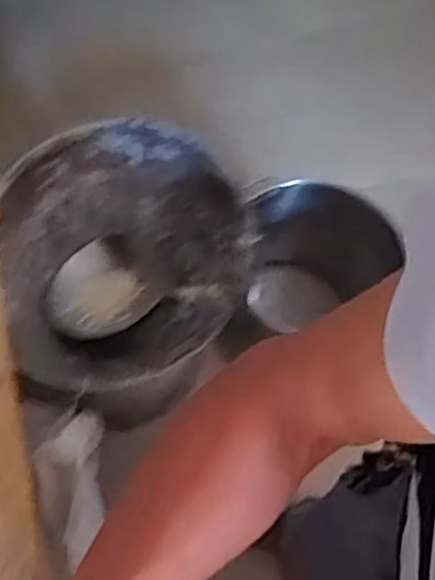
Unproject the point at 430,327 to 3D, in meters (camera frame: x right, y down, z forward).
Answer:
(0.082, 0.014, 0.277)

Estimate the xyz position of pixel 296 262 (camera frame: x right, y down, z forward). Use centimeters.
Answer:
(18.3, -6.8, 163.7)

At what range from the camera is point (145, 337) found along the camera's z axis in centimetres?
121.9

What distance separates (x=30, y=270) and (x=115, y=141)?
30.1 cm

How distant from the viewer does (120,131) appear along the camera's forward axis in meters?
1.228

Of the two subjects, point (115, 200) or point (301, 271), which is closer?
point (115, 200)

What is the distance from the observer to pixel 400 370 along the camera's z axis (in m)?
0.295

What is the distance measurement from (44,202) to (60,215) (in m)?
0.042

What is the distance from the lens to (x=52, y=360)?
1156 mm

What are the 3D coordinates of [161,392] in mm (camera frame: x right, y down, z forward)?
(-126, 222, 1455)

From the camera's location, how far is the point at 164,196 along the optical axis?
4.388 feet

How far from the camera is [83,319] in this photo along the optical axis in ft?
3.955

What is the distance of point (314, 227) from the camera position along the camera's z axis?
1.607m

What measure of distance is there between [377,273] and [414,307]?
1.436m

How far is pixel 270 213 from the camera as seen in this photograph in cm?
142.1

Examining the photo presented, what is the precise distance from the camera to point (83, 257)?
1.230 meters

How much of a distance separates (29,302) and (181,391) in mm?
437

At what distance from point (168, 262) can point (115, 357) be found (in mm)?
208

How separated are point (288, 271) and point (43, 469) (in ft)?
2.774
